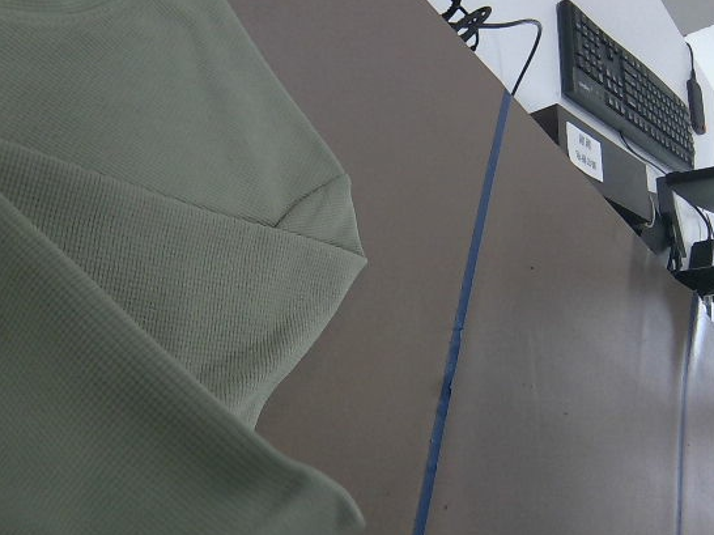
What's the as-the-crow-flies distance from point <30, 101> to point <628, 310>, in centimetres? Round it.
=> About 57 cm.
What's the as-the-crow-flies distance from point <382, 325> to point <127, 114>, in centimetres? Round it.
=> About 19 cm.
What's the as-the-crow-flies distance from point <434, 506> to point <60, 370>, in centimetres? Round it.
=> About 26 cm.
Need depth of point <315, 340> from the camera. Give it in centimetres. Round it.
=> About 34 cm.
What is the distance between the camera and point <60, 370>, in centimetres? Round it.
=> About 22 cm.
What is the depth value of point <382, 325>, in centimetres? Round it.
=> About 38 cm.
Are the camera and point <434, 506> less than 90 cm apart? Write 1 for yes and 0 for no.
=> 1
